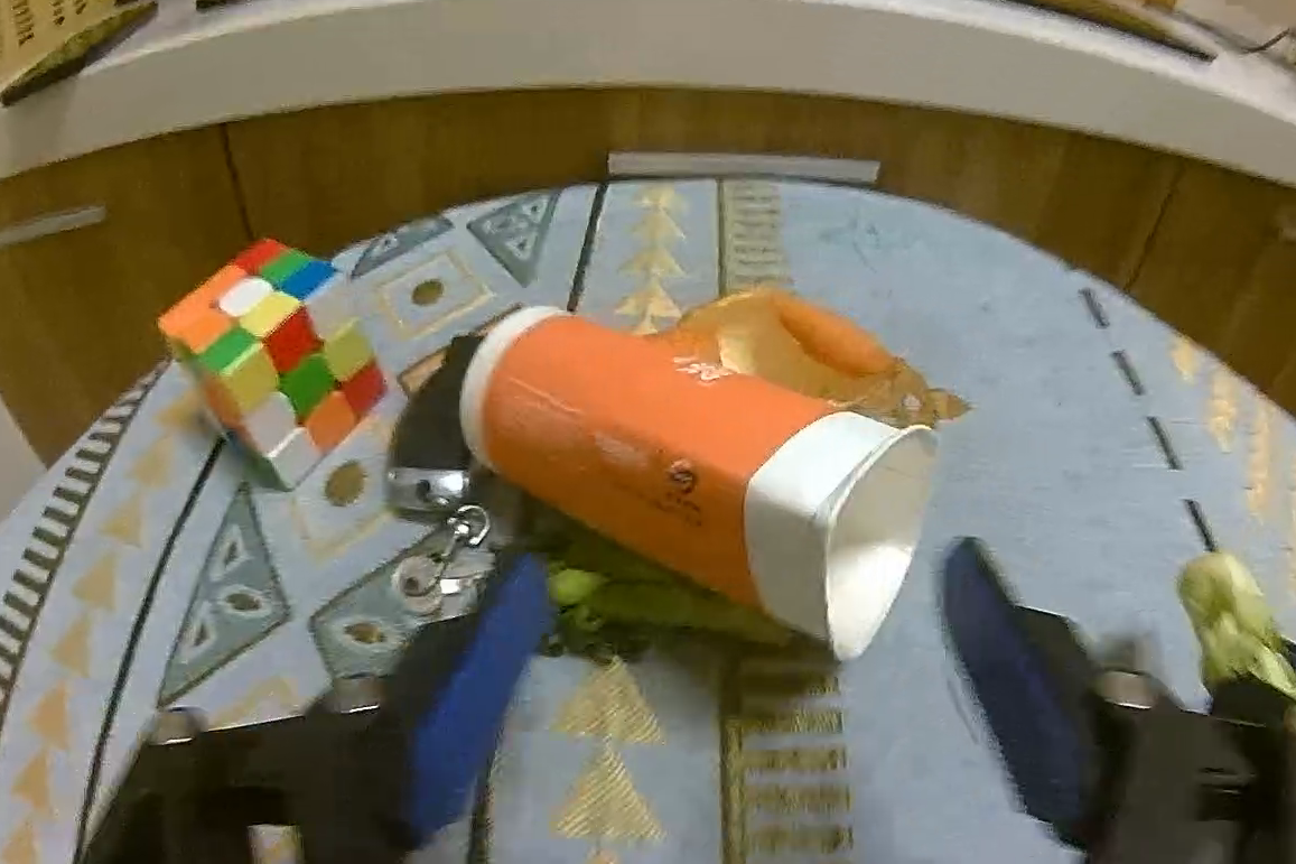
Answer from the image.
Suppose the frame were flipped horizontally; would the scrambled colour cube at column 270, row 338 then be rightward of the orange paper cup?
yes
Swinging the camera right or left: which one points it more at the scrambled colour cube at column 270, row 338?
left
If you scatter-plot the objects' pixel coordinates on matplotlib's default y-up axes without inverting them, which of the orange paper cup or the scrambled colour cube at column 270, row 338 is plotted higher?
the orange paper cup
